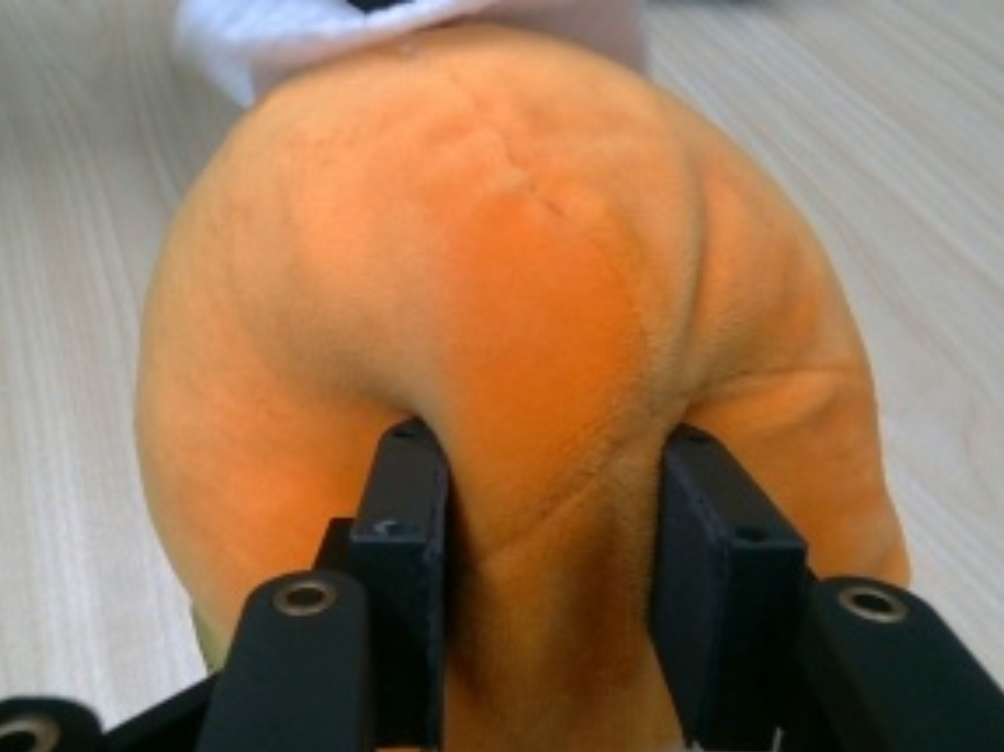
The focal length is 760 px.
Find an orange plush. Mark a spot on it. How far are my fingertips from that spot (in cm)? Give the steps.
Where the fingertips would meet: at (527, 478), depth ≈ 11.2 cm
Orange plush: at (488, 253), depth ≈ 8.7 cm
Forward = object depth - fingertip depth = 8.7 - 11.2 = -2.5 cm
Right of the fingertips ≈ -0.7 cm
Down from the fingertips ≈ -2.8 cm
Total distance = √(forward² + right² + down²) = √((-2.5)² + (-0.7)² + (-2.8)²) = 3.8 cm
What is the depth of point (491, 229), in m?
0.087
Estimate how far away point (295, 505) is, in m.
0.100
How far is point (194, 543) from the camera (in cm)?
10.9
